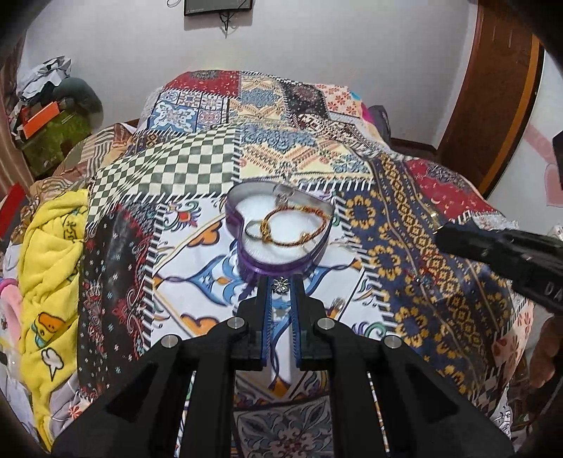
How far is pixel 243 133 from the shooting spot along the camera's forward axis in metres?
0.293

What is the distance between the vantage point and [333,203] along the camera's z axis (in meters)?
0.242

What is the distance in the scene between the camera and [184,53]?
914 mm

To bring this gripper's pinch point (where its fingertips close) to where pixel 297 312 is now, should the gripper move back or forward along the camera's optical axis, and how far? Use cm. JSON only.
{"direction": "back", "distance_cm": 4.5}

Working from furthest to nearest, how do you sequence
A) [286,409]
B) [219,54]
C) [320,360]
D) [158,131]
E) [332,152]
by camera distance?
[219,54]
[158,131]
[332,152]
[286,409]
[320,360]

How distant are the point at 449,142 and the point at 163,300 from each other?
2.365 meters

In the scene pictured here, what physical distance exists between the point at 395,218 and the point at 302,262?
167mm

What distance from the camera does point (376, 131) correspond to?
69.1 centimetres

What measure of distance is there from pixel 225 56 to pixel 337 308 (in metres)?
1.473

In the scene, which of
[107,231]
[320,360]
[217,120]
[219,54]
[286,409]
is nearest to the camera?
[320,360]

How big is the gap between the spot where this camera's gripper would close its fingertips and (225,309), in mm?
54

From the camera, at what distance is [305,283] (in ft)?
0.582

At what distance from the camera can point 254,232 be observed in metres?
0.178

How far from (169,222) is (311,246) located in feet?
0.466

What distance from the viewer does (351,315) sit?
0.161m

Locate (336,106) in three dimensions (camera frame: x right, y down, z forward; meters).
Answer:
(0.185, -0.410, 0.640)

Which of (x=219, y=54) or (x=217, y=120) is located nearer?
(x=217, y=120)

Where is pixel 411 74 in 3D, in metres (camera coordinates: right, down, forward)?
(1.044, -1.238, 1.189)

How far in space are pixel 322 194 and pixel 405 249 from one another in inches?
4.62

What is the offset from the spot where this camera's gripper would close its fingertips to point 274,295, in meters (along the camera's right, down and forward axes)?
(-0.006, 0.019, 0.034)

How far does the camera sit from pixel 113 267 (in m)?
0.171

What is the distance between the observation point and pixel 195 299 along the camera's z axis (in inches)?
5.94

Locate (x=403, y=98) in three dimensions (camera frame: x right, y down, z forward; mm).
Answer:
(1018, -1086, 1371)

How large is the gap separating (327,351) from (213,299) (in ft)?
0.370

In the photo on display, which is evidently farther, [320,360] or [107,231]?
[107,231]

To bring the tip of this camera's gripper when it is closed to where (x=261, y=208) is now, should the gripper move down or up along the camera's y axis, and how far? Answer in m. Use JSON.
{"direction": "up", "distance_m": 0.053}

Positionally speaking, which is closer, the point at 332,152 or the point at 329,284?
the point at 329,284
